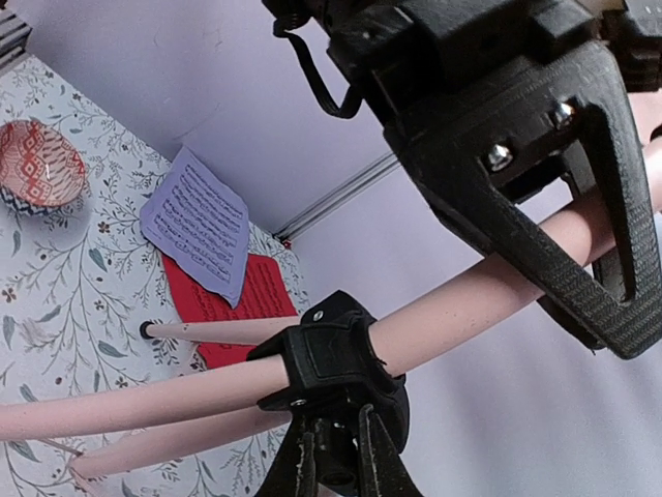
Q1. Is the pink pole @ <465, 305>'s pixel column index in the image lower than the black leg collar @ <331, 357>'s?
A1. no

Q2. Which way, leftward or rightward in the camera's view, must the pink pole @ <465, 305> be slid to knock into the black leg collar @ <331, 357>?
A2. leftward

